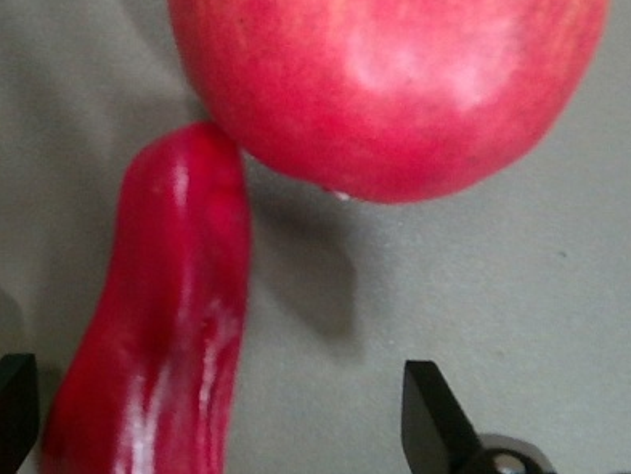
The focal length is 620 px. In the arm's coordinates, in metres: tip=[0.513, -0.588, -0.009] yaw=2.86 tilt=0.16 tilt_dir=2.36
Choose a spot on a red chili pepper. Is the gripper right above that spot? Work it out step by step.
Red chili pepper: at (151, 380)
Going straight down, the gripper lands at: (221, 396)
Error right in the image ≈ -0.016 m
Error up in the image ≈ 0.022 m
Image right, in the arm's axes = (cos(yaw), sin(yaw)) = (cos(2.86), sin(2.86)) = (-0.961, 0.278)
Image up, in the arm's axes = (-sin(yaw), cos(yaw)) = (-0.278, -0.961)
Move = error right × image right + error up × image up = -0.016 × (-0.961, 0.278) + 0.022 × (-0.278, -0.961) = (0.009, -0.026) m
Target = tip + move = (0.513, -0.588) + (0.009, -0.026) = (0.522, -0.614) m
Distance to move = √(0.009² + (-0.026)²) = 0.028 m
Lined up (within 0.02 m)? 0.028 ≥ 0.02, so no
